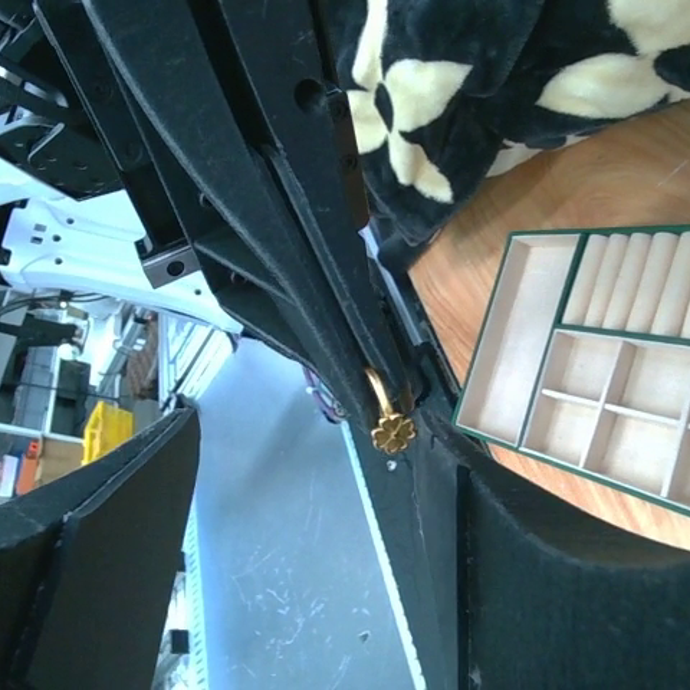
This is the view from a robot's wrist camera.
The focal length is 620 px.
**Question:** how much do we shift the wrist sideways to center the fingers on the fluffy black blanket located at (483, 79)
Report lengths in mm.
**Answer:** 96 millimetres to the right

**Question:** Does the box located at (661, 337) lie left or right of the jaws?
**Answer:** right

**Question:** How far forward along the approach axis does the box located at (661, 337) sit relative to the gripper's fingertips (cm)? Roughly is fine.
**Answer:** 14 centimetres

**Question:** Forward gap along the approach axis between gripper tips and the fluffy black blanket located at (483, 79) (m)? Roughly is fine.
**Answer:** 0.27 metres

